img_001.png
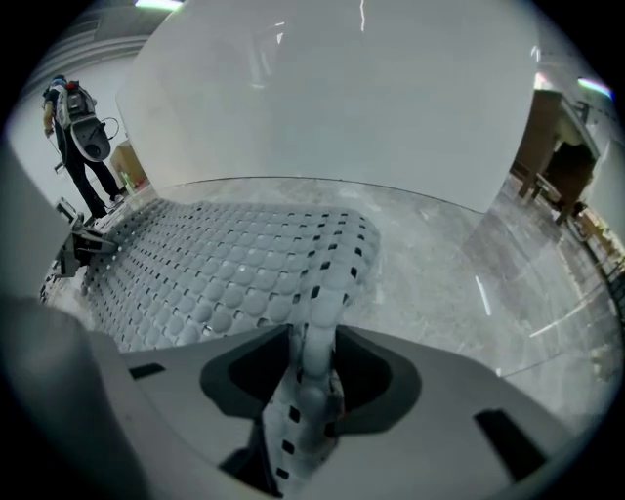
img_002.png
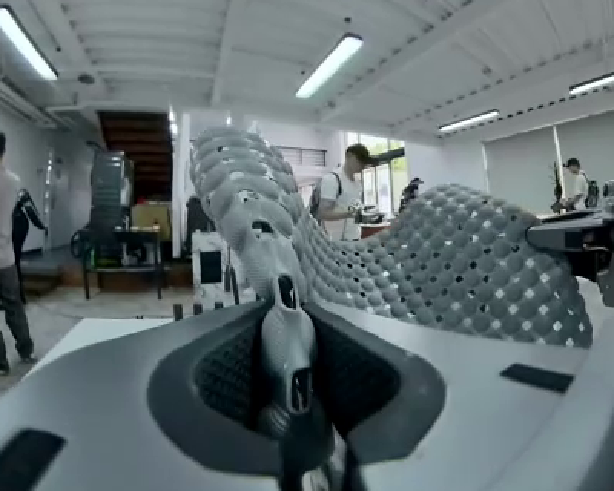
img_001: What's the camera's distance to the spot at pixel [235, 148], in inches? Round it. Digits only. 13
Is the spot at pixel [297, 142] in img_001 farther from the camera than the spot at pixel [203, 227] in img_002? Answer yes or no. No
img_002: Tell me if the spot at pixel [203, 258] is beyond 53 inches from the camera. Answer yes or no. Yes
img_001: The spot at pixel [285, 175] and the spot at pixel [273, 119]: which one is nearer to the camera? spot at pixel [273, 119]
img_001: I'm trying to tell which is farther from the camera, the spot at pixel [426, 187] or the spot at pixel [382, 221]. spot at pixel [426, 187]
